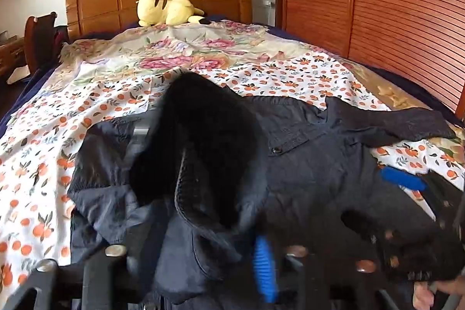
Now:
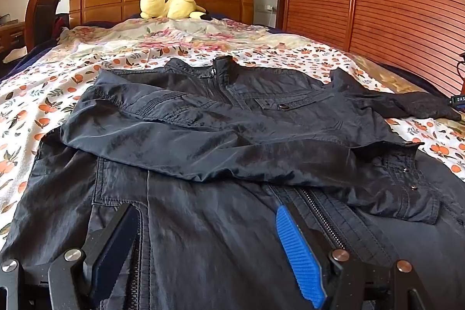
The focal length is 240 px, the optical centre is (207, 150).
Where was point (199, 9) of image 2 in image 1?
[197, 13]
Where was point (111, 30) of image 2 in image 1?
[111, 42]
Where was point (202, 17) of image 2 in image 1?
[201, 21]
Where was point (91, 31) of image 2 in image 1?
[92, 44]
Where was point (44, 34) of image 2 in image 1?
[45, 54]
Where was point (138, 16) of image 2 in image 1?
[137, 24]
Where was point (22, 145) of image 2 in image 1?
[53, 210]
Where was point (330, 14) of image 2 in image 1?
[329, 14]
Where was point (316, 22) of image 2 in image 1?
[315, 21]
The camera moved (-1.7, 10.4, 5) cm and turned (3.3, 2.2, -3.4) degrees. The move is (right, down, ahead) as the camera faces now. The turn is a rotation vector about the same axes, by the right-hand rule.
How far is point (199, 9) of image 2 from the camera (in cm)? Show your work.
In image 1: (197, 13)
Lens distortion: too large to triangulate
Depth by eye ≈ 141.9 cm
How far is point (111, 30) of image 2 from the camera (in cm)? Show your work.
In image 1: (111, 42)
Lens distortion: too large to triangulate
Depth by eye ≈ 120.6 cm
